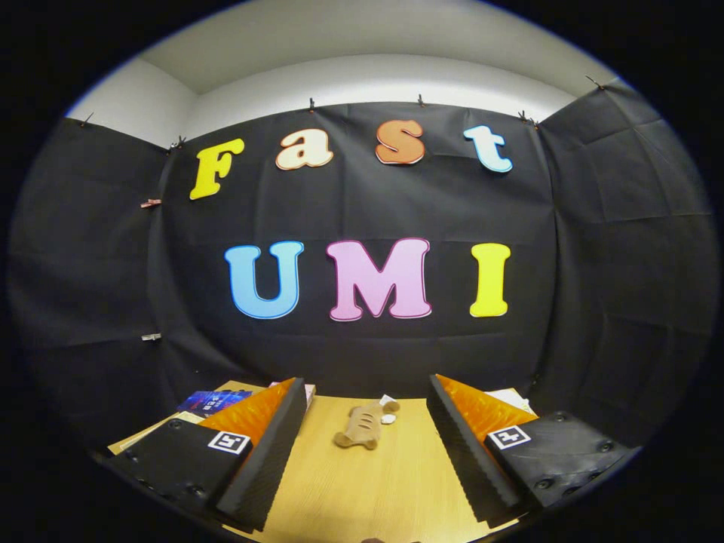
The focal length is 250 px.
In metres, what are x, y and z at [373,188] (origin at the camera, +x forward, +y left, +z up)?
(0.866, -0.041, 0.353)

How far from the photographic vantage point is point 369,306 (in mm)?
857

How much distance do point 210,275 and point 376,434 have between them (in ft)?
2.990

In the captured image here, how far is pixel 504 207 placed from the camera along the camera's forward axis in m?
0.843

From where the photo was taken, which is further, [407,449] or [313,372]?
[313,372]

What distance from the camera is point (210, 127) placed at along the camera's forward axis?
3.090 ft

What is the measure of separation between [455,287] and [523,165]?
0.723m

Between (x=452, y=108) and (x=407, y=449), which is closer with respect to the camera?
(x=407, y=449)

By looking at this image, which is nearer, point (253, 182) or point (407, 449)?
point (407, 449)

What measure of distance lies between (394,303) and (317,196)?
53.4 cm

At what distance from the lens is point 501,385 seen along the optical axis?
819 mm

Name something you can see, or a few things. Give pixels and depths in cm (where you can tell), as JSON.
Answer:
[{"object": "light wooden desk", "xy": [369, 490]}, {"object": "tan plush shoe", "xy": [360, 427], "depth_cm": 52.0}, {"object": "dark blue printed packet", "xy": [214, 401], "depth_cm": 61.4}]

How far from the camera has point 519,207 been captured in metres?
0.838

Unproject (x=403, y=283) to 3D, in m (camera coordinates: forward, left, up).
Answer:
(0.853, -0.143, -0.049)

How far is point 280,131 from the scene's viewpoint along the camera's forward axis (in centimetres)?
90.3

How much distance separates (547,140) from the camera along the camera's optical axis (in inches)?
30.11

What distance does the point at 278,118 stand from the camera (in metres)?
0.909

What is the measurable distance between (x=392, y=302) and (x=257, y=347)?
1.890 feet
